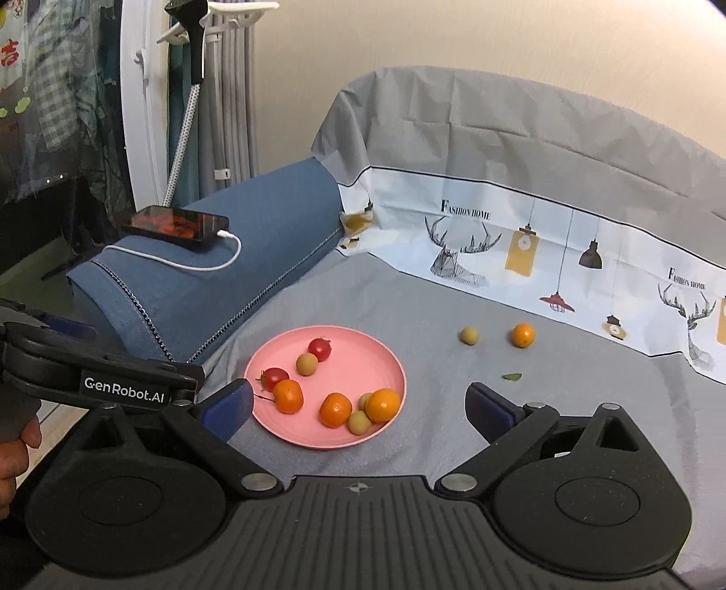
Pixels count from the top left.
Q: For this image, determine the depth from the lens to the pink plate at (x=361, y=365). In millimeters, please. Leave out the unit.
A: 450
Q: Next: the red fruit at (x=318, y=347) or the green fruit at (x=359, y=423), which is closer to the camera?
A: green fruit
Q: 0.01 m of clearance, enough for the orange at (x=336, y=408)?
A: No.
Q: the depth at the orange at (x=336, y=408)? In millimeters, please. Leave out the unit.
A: 357
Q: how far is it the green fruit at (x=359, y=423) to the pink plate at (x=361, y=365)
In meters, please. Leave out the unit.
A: 0.105
